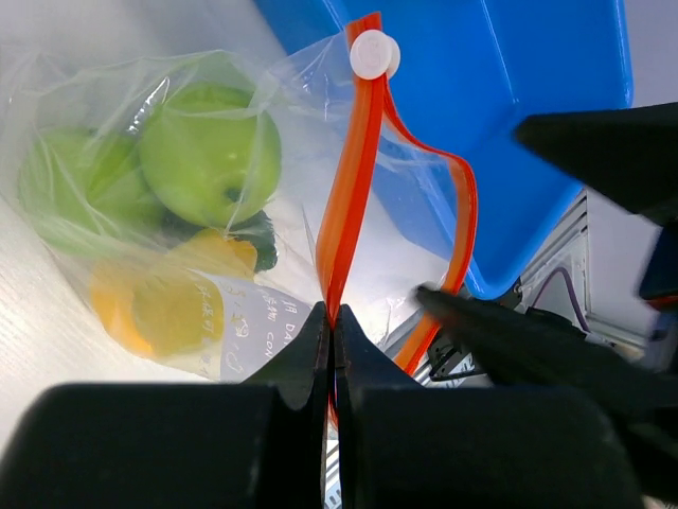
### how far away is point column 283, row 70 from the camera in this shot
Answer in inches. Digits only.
13.6

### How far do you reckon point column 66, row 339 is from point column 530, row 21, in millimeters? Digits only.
541

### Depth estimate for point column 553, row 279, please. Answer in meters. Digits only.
0.714

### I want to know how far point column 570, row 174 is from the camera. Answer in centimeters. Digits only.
18.5

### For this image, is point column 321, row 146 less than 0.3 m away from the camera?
nope

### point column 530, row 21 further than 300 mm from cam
yep

